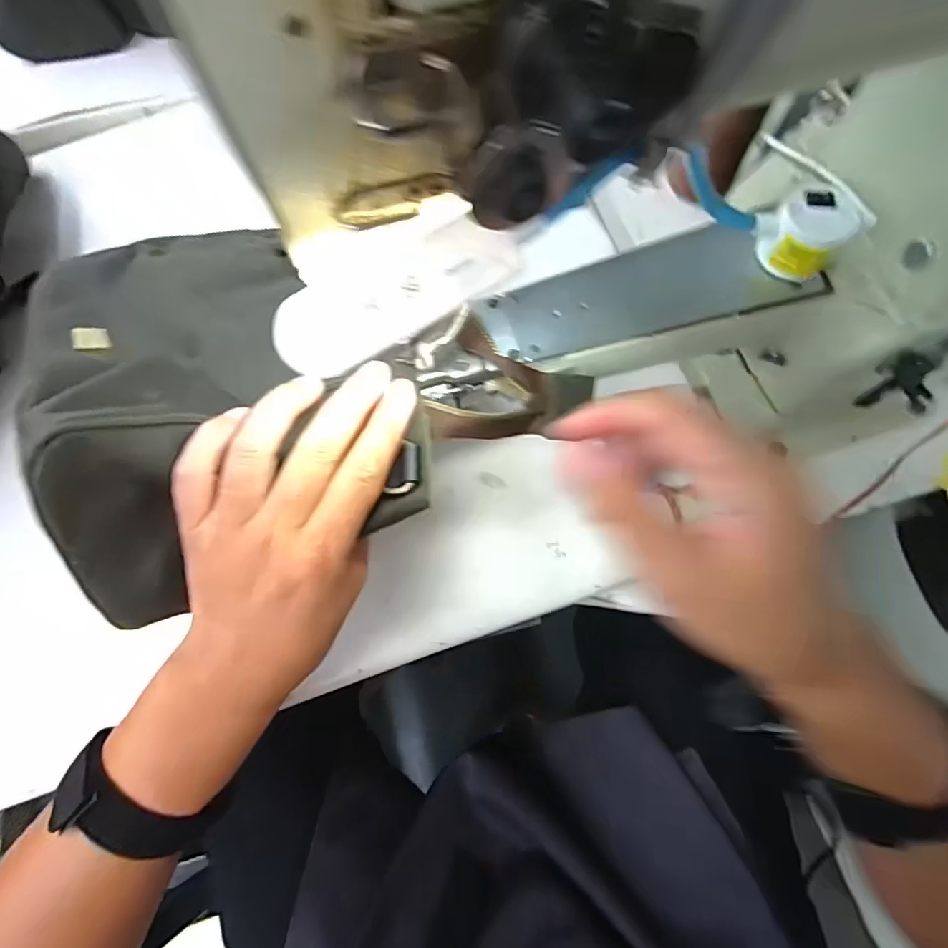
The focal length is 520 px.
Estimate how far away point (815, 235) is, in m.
0.256
